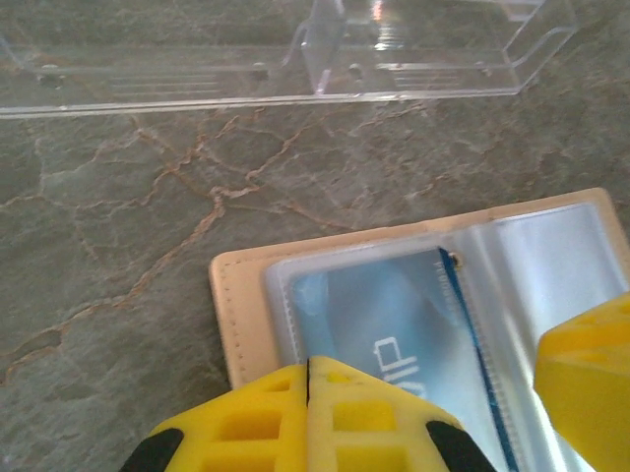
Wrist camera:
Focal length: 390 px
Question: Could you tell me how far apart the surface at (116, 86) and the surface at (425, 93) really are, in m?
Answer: 0.111 m

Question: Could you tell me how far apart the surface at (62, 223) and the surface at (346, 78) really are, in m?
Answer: 0.105 m

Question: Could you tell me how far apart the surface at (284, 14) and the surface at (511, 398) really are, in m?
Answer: 0.153 m

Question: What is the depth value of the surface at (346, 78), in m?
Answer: 0.142 m

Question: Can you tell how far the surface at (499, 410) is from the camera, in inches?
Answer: 4.6 in

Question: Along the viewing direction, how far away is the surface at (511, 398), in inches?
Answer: 4.7 in

